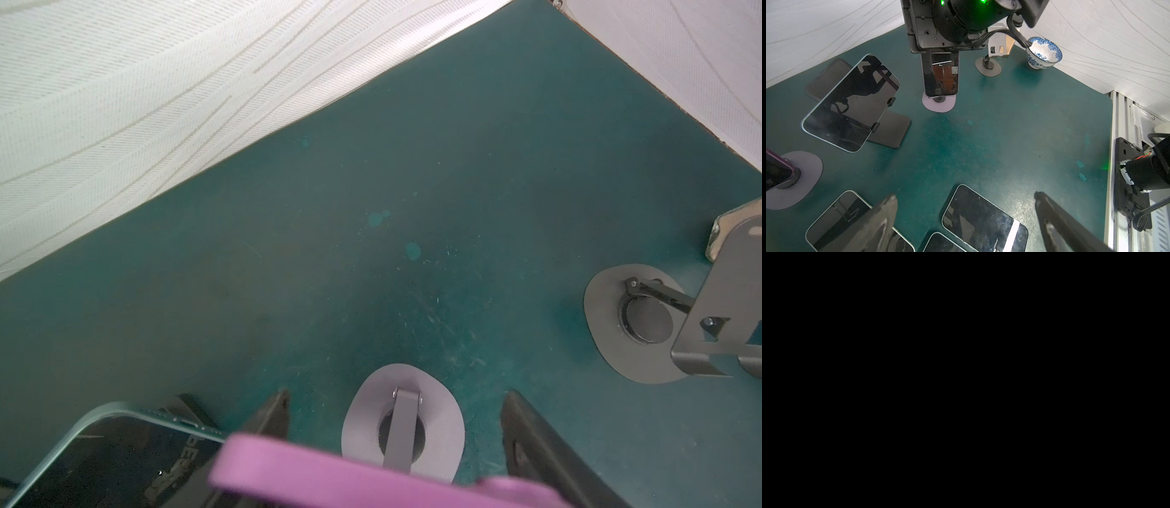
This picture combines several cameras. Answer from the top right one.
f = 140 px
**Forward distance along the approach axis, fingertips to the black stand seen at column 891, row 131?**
7.6 in.

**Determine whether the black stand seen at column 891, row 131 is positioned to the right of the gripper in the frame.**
No.

